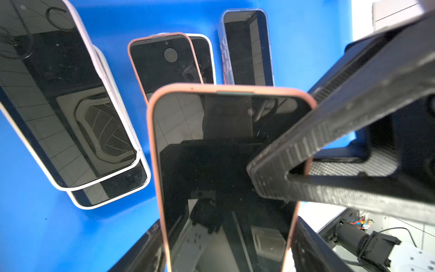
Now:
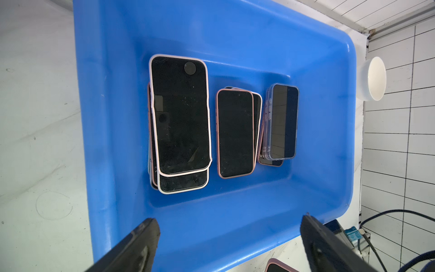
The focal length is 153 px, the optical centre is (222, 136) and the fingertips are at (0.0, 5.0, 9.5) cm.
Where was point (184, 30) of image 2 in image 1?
out of view
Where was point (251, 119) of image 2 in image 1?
[196, 75]
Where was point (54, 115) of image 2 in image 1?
out of view
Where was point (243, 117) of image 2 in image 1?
[183, 77]
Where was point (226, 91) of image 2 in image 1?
[142, 43]
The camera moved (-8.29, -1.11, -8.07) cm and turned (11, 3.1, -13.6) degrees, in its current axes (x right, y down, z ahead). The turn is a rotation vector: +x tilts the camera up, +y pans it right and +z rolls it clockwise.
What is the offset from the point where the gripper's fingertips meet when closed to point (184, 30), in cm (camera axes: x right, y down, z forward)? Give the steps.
Same point in image 1: out of view, so can't triangulate
Estimated depth ≈ 19.8 cm
Right of the camera ≈ -4.9 cm
Down from the camera ≈ -12.8 cm
From the fingertips = (right, down, depth) - fingertips = (-4.9, -12.8, 19.8) - (0.0, 5.0, 9.5) = (-4.9, -17.8, 10.3) cm
Between the fingers? no
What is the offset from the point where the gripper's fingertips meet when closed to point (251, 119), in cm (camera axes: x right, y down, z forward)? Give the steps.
Same point in image 1: (196, 75)
Lens distortion: small
Without the rotation = (196, 75) rotated by (-11, -3.1, 13.6) degrees = (200, 101)
Parallax in x = 200 - 251 = -51 px
Pixels from centre = 200 - 222 = -22 px
Depth = (focal length * move right - pixels from centre * move ahead) / parallax = (153 * (-8.29) - (-22) * (-8.07)) / (-51) = (-1268.37 - 177.54) / (-51) = -1445.91 / (-51) = 28.4 cm
Right of the camera ≈ 5.3 cm
Down from the camera ≈ -3.0 cm
From the fingertips = (right, down, depth) - fingertips = (5.3, -3.0, 28.4) - (0.0, 5.0, 9.5) = (5.3, -8.0, 18.9) cm
Between the fingers? no
